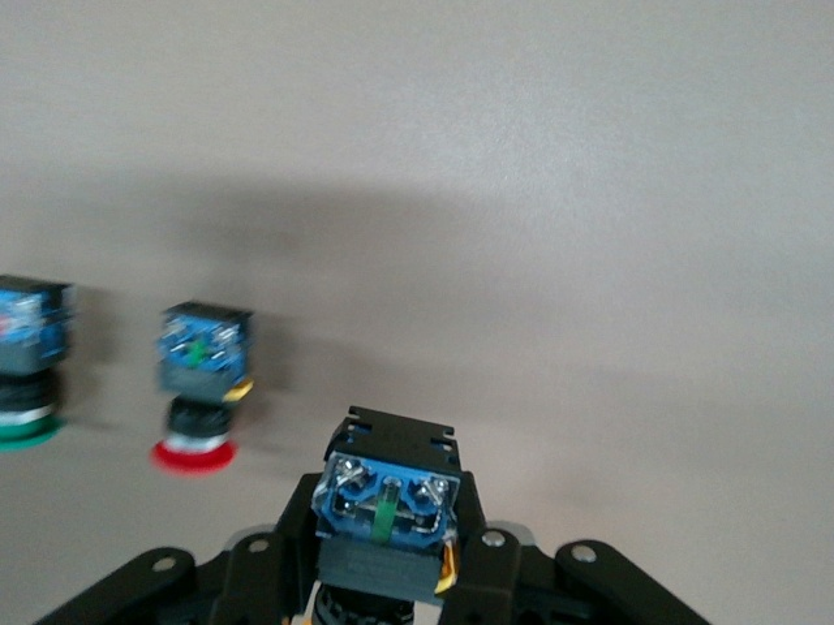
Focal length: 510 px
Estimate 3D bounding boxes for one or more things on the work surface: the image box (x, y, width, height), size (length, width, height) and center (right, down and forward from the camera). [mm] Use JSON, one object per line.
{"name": "red round base", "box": [150, 441, 87, 36], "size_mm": [36, 10, 32], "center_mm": [-110, 69, 254]}

